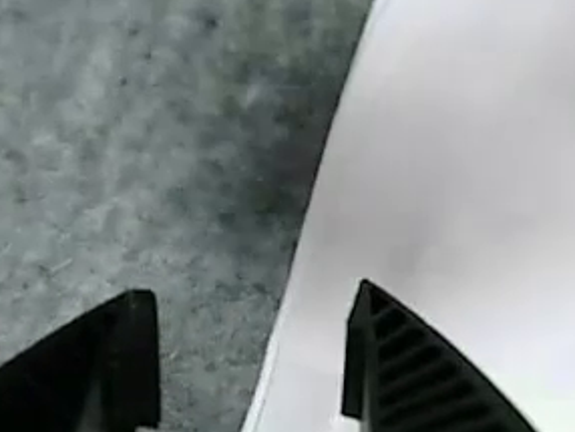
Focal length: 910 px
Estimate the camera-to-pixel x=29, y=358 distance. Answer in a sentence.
The distance from the camera to pixel x=29, y=358 is 11.0 centimeters.
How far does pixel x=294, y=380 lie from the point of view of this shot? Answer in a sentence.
The estimated depth of pixel x=294, y=380 from the camera is 16.0 centimeters.
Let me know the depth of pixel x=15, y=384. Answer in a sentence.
Pixel x=15, y=384 is at a depth of 10.5 centimeters.
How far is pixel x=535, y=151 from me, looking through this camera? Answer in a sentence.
In this image, the depth of pixel x=535, y=151 is roughly 14.3 centimeters.
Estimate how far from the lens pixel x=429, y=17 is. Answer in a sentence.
Pixel x=429, y=17 sits 13.1 centimeters from the camera.
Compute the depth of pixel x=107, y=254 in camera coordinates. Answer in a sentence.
The estimated depth of pixel x=107, y=254 from the camera is 14.4 centimeters.
